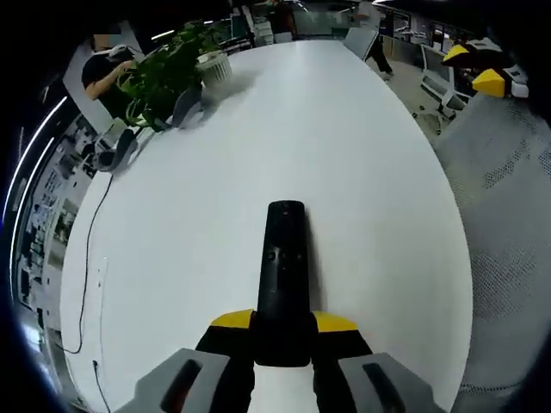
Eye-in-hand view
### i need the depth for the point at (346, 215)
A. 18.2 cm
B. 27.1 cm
A

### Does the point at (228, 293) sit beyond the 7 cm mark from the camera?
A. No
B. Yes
B

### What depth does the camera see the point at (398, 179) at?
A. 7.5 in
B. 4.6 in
A

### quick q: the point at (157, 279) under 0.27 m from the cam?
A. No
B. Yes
B

